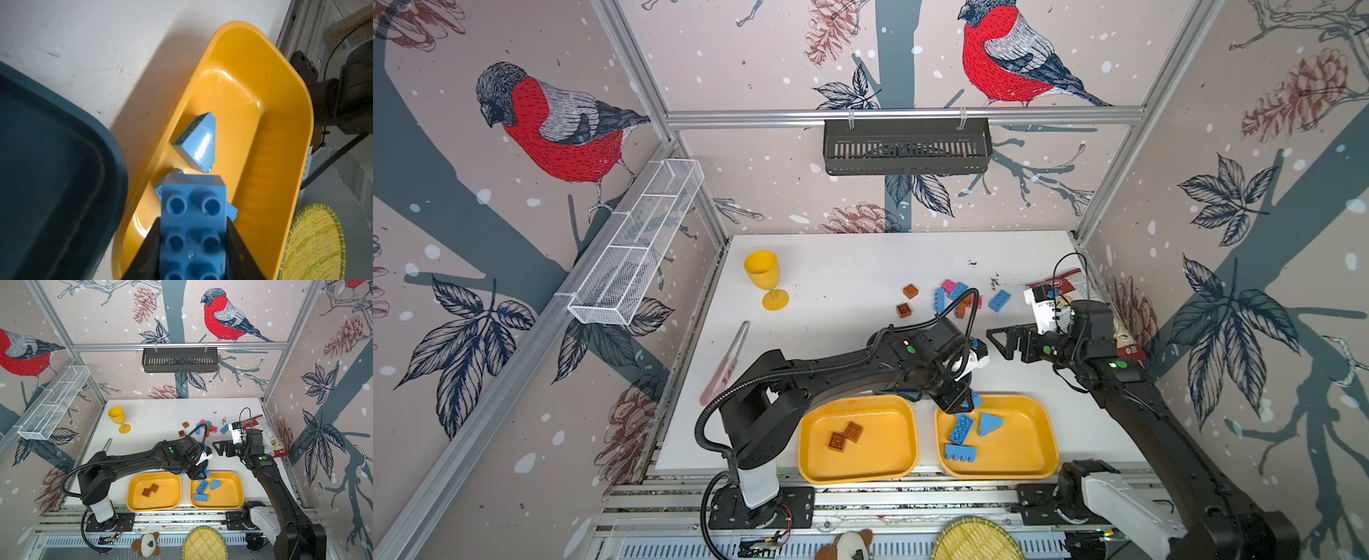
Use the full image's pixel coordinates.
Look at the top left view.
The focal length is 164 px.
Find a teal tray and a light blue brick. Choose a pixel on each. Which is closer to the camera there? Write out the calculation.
Teal tray: pixel (34, 165), depth: about 13.3 cm
Light blue brick: pixel (194, 205), depth: about 7.6 cm
Comparison: 7.6 < 13.3
Closer to the camera: light blue brick
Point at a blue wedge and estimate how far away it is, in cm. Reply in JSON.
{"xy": [199, 142], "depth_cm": 16.4}
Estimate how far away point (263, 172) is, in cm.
21.9
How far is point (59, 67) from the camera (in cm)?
14.5
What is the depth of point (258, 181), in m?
0.22
